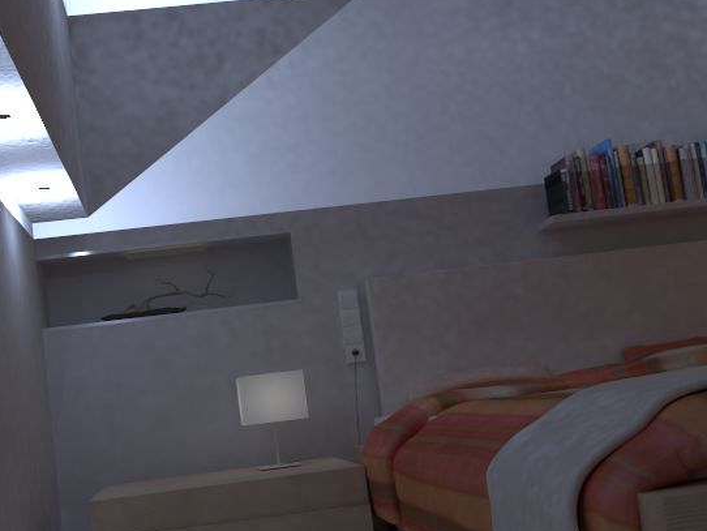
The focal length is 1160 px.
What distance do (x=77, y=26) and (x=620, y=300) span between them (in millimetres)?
2440

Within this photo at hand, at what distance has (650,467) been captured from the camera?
5.50ft

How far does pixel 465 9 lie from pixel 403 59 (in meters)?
0.34

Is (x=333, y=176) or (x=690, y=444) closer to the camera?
(x=690, y=444)

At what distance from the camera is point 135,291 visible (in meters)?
4.81

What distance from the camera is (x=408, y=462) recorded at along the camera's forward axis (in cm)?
315

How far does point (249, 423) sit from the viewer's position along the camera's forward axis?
398cm

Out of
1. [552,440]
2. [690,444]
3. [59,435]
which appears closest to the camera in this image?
[690,444]

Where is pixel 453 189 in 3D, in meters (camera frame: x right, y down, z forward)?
(0.40, -0.31, 4.75)

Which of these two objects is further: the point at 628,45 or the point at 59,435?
the point at 628,45

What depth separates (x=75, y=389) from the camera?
14.5ft

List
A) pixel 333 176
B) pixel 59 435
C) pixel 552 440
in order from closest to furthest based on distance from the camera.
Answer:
pixel 552 440 < pixel 59 435 < pixel 333 176

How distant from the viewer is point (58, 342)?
4.45m

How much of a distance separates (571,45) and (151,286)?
203 centimetres

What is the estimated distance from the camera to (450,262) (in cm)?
471

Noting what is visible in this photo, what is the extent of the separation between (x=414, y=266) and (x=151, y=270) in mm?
1101

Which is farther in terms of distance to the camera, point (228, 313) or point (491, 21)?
point (491, 21)

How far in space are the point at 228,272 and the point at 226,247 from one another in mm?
107

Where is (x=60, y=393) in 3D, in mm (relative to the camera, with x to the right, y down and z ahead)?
(-1136, 496, 4420)

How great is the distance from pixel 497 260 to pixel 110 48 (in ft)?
5.87

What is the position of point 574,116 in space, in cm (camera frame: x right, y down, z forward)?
(91, -62, 487)

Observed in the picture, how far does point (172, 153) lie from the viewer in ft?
15.1

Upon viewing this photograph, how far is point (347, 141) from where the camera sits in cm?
472
